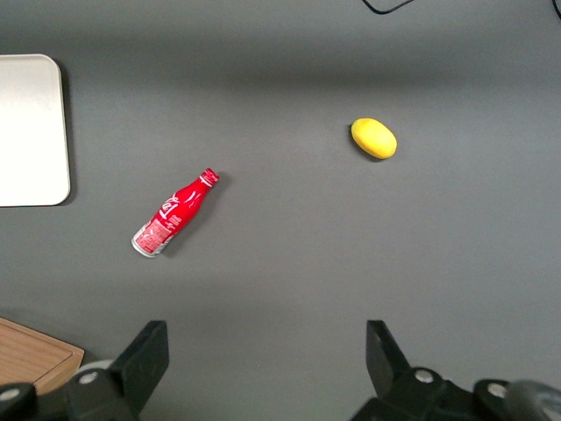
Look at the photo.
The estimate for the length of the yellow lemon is eight centimetres.
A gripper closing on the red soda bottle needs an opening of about five centimetres.
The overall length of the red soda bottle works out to eighteen centimetres.
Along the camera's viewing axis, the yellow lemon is fifty-three centimetres out.
